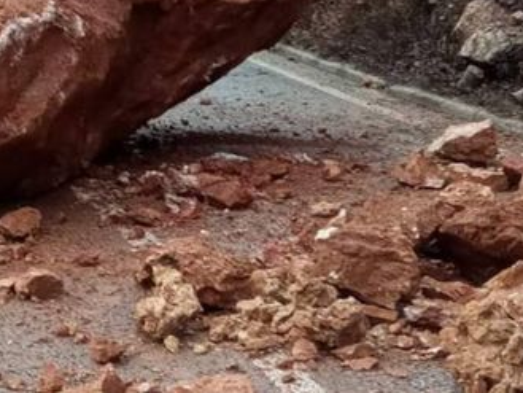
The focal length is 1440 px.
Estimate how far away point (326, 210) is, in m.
7.10
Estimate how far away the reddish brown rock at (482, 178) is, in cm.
732.4
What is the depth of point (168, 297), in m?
5.38
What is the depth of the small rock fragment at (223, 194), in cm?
742.6
